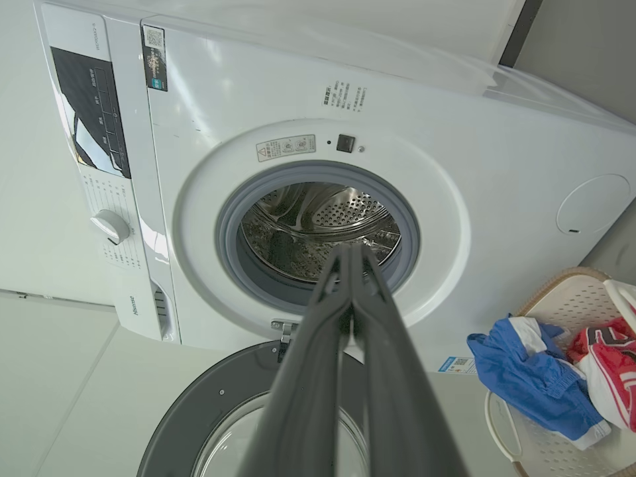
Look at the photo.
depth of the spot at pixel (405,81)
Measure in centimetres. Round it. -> 37
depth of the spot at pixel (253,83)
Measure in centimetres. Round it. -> 38
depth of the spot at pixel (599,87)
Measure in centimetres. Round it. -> 57
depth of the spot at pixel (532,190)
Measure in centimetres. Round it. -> 45
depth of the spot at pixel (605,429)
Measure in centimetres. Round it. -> 44
